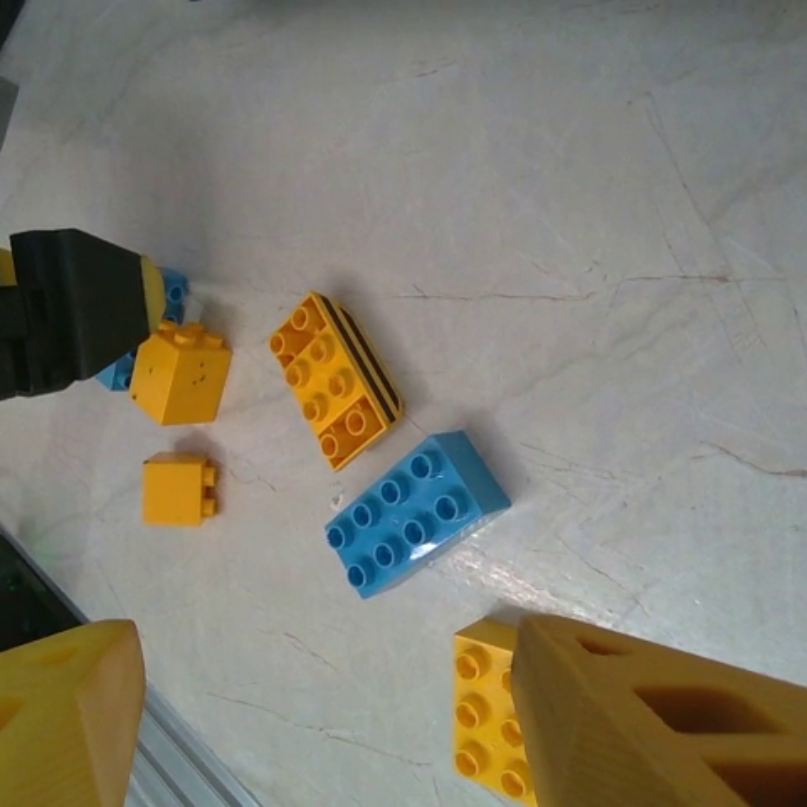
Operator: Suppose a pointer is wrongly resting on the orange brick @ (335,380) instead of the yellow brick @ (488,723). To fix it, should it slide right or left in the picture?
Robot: Right.
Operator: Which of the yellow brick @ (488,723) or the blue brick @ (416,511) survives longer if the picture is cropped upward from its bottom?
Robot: The blue brick.
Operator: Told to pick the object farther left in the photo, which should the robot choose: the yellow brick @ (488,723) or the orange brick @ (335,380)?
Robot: The orange brick.
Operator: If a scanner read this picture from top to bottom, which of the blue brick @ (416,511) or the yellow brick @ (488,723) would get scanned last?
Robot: The yellow brick.
